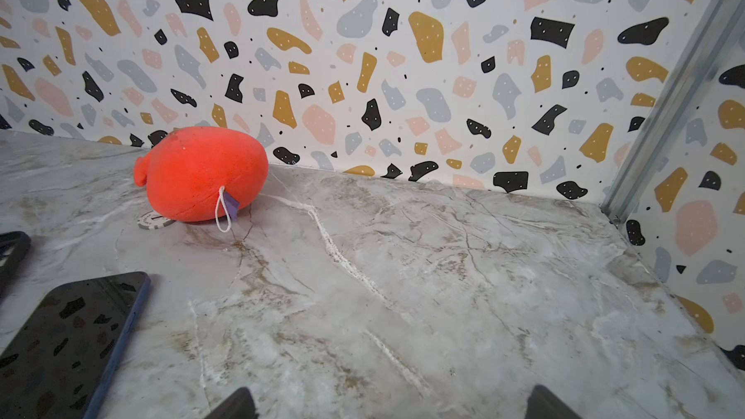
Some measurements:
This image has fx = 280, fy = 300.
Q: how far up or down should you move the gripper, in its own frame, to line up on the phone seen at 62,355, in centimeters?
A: down: 6.8
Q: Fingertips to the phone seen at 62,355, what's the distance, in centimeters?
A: 25.6
